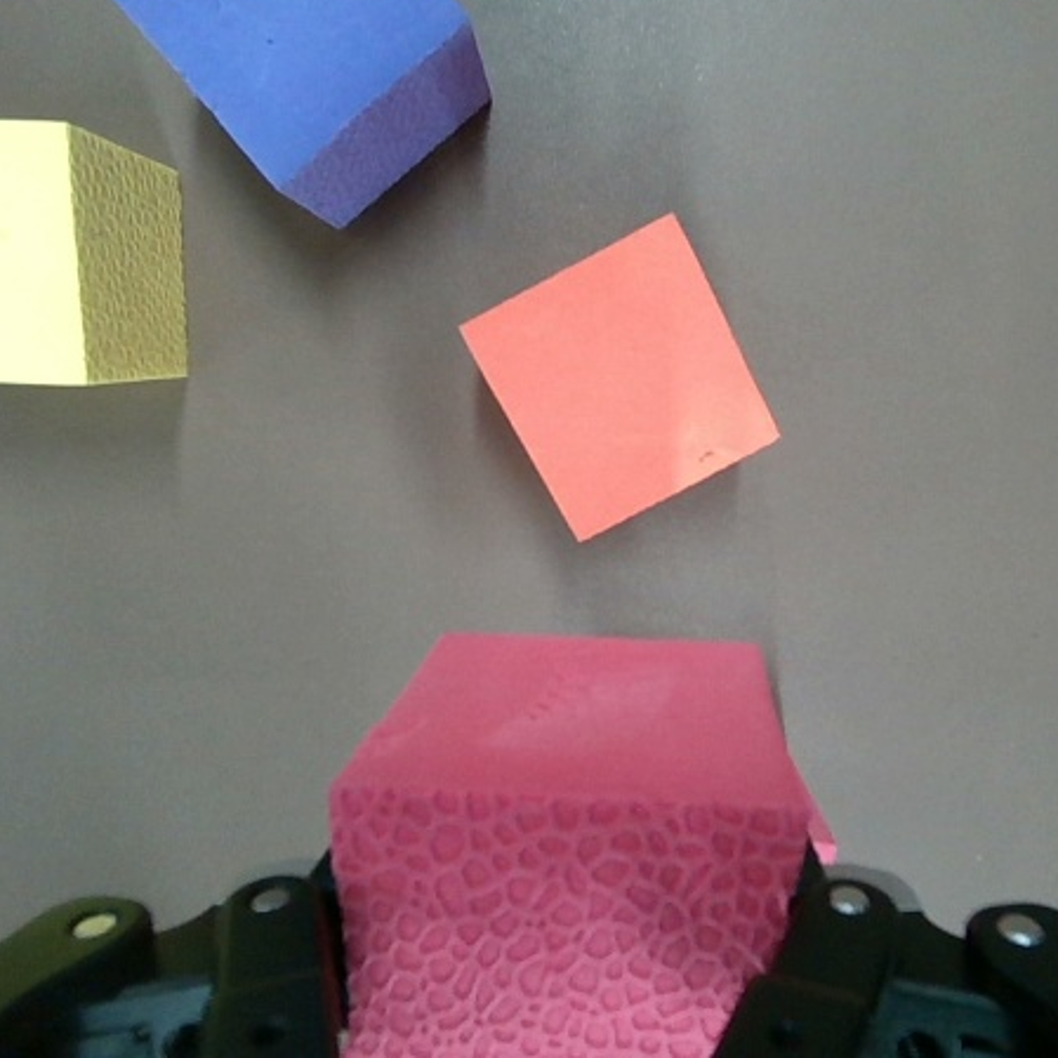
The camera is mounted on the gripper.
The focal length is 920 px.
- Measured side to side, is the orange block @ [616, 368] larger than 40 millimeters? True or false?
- True
